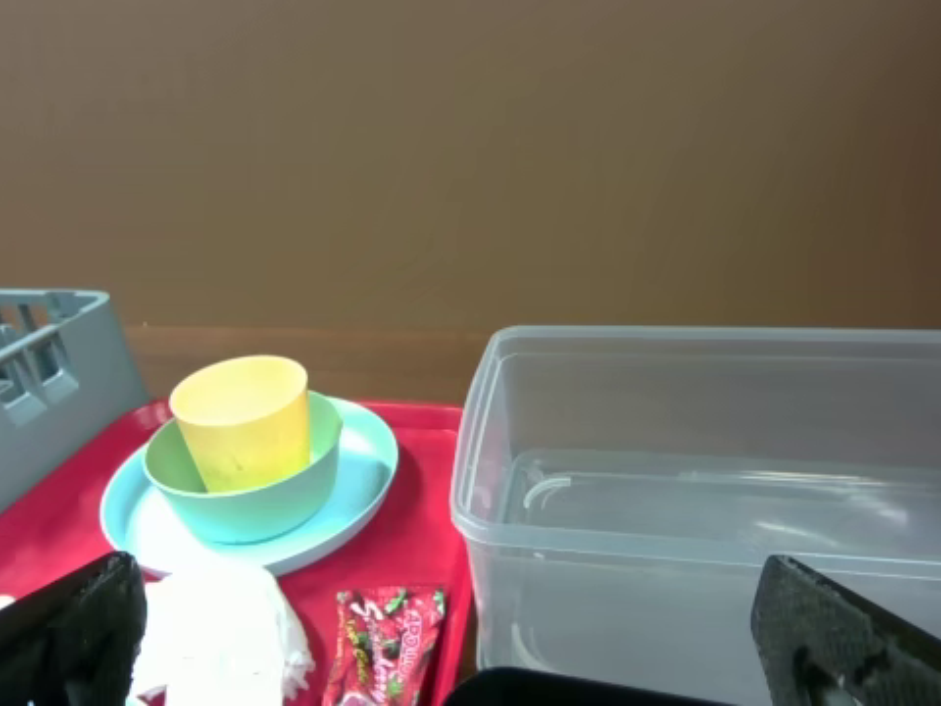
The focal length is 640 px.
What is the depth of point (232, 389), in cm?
36.2
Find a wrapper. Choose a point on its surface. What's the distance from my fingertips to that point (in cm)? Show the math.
Where the fingertips would meet: at (447, 584), depth ≈ 9.5 cm
Wrapper: at (393, 648), depth ≈ 29.2 cm
Forward = object depth - fingertip depth = 29.2 - 9.5 = 19.7 cm
Right of the fingertips ≈ -2.6 cm
Down from the fingertips ≈ 10.3 cm
Total distance = sqrt(forward^2 + right^2 + down^2) = sqrt(19.7^2 + (-2.6)^2 + 10.3^2) = 22.4 cm
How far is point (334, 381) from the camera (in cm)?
55.7
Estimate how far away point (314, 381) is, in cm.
55.9
